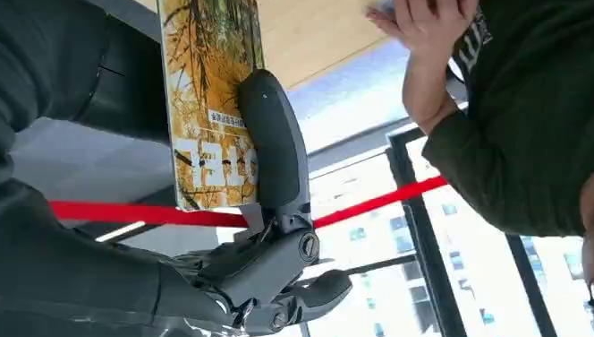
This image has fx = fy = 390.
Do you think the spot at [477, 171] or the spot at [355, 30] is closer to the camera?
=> the spot at [355, 30]
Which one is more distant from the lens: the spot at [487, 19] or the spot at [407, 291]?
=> the spot at [407, 291]
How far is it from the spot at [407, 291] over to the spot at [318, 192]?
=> around 123 cm
